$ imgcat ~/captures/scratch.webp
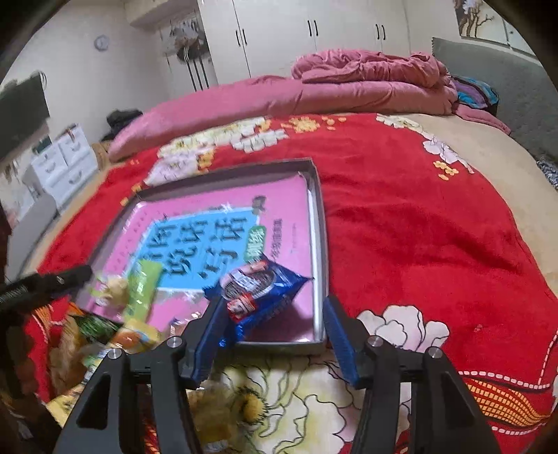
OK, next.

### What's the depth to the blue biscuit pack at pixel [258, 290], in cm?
14.0

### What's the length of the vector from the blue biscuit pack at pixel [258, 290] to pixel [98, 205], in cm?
49.8

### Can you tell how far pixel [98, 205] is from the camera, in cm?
37.8

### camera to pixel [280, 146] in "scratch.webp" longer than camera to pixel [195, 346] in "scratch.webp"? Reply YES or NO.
YES.

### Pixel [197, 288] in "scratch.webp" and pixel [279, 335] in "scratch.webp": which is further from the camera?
pixel [197, 288] in "scratch.webp"

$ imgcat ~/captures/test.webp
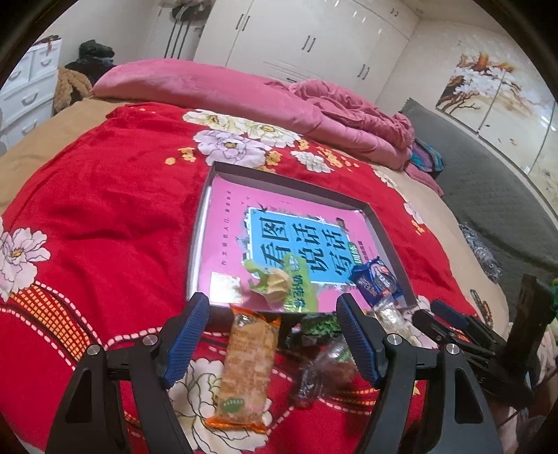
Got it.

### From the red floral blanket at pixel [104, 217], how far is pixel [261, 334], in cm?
21.9

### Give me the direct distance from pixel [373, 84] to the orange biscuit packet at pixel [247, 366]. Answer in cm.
322.5

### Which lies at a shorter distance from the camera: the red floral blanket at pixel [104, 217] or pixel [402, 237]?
red floral blanket at pixel [104, 217]

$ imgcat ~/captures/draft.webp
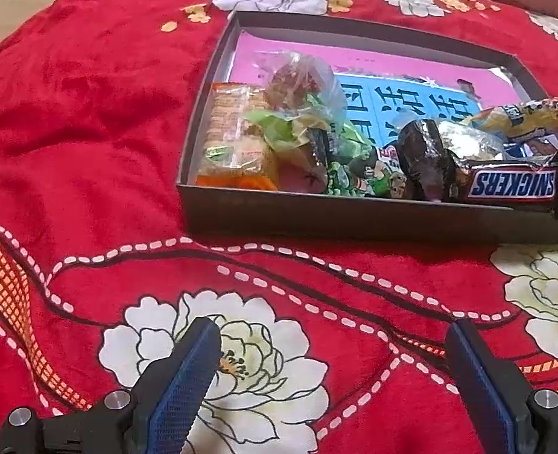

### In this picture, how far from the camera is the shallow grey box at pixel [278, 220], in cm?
19.3

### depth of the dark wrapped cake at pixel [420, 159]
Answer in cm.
19.8

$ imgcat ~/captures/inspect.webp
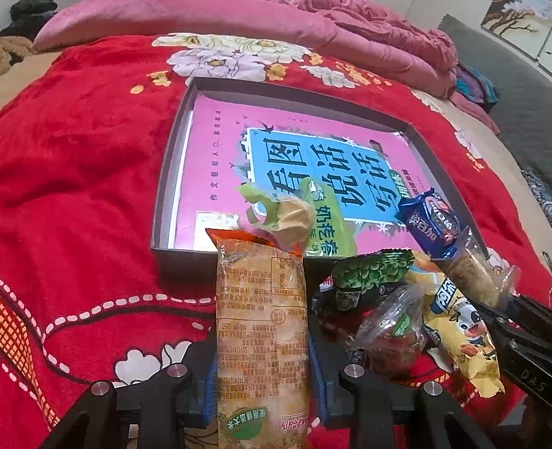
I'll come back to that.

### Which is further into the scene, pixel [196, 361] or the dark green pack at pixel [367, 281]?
dark green pack at pixel [367, 281]

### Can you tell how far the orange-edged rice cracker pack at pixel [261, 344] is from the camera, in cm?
8.9

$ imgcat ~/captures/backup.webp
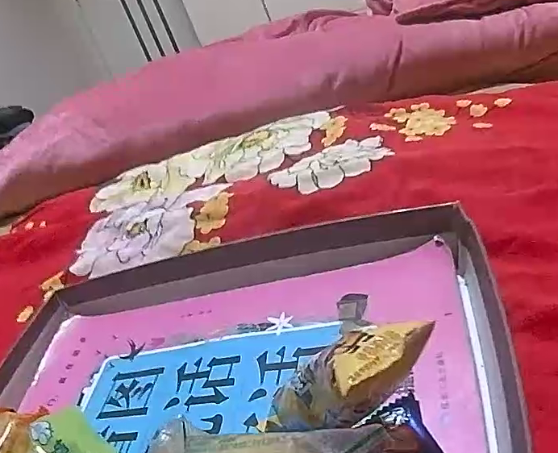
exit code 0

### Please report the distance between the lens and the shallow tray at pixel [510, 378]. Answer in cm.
16.5

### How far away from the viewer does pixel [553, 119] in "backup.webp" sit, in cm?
38.8

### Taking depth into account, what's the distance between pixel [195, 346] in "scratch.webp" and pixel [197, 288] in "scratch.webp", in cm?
12.6

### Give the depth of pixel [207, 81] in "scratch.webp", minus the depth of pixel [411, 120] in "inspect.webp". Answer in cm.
197.3

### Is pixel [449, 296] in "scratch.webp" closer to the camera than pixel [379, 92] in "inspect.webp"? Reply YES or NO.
YES.

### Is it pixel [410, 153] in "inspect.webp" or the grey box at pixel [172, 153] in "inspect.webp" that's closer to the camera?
grey box at pixel [172, 153] in "inspect.webp"

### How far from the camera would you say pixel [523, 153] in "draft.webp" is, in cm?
22.2

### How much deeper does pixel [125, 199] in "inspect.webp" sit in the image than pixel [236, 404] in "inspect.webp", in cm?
9.4

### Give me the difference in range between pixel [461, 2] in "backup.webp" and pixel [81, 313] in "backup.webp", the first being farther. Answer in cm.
26.2

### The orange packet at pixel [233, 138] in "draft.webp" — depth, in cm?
20.8

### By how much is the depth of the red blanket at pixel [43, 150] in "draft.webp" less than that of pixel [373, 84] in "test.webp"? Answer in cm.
186.8

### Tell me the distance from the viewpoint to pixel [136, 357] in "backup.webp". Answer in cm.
29.7

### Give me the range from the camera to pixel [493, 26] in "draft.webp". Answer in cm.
41.3

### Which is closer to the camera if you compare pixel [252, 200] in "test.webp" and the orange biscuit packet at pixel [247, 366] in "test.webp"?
orange biscuit packet at pixel [247, 366] in "test.webp"

